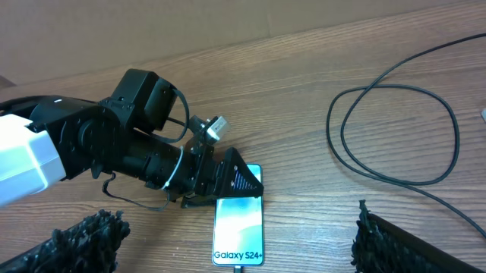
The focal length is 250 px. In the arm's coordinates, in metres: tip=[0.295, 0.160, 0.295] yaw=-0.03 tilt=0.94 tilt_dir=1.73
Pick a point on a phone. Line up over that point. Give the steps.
Phone: pixel (238, 217)
Going straight down, the gripper lands at: (293, 255)
Error right in the image ≈ -0.082 m
Error up in the image ≈ 0.056 m
Image right, in the arm's axes = (cos(yaw), sin(yaw)) = (cos(-0.03), sin(-0.03)) = (1.000, -0.030)
Image up, in the arm's axes = (-sin(yaw), cos(yaw)) = (0.030, 1.000)
Move = error right × image right + error up × image up = -0.082 × (1.000, -0.030) + 0.056 × (0.030, 1.000) = (-0.080, 0.058) m
Target = tip + move = (0.295, 0.160) + (-0.080, 0.058) = (0.215, 0.218) m
Length of the move = √((-0.080)² + 0.058²) = 0.099 m
Lined up to begin with (within 0.02 m)? 0.099 ≥ 0.02, so no
